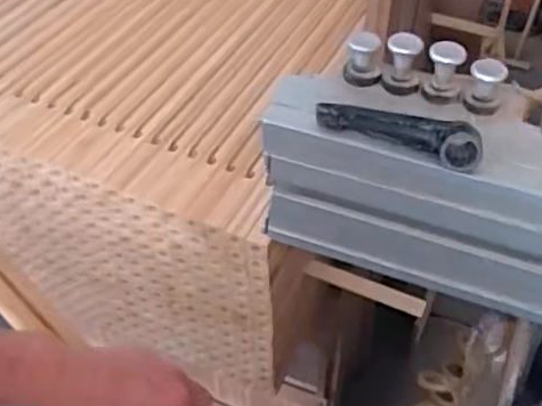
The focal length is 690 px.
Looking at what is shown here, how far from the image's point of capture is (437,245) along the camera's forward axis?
0.40 meters

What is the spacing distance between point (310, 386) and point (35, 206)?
64.3 cm

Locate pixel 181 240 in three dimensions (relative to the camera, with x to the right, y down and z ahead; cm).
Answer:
(-9.6, 4.0, 75.4)

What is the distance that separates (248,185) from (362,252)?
1.090 feet

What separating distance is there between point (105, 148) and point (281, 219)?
415mm

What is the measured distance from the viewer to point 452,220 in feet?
1.25

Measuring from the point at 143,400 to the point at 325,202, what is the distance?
0.19 m

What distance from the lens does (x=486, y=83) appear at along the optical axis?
1.255ft

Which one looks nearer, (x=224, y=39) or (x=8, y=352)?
(x=8, y=352)

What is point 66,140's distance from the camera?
0.81m

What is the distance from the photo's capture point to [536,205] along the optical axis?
350mm

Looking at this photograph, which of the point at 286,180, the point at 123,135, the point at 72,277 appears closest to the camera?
the point at 286,180

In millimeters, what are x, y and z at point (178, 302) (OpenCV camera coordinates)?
(-115, 125, 875)

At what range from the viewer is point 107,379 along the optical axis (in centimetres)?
46.9

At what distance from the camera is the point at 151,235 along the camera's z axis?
2.562ft

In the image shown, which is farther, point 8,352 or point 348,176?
point 8,352

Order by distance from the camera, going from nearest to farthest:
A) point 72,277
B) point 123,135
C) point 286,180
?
point 286,180, point 123,135, point 72,277

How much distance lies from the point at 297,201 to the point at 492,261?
121 mm

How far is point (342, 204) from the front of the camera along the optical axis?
1.345 feet

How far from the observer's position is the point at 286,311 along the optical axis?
83.9 cm

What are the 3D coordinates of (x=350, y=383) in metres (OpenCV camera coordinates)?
(0.172, 0.389, 1.485)

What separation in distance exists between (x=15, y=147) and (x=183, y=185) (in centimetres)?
20.8

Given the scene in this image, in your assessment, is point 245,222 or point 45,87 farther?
point 45,87
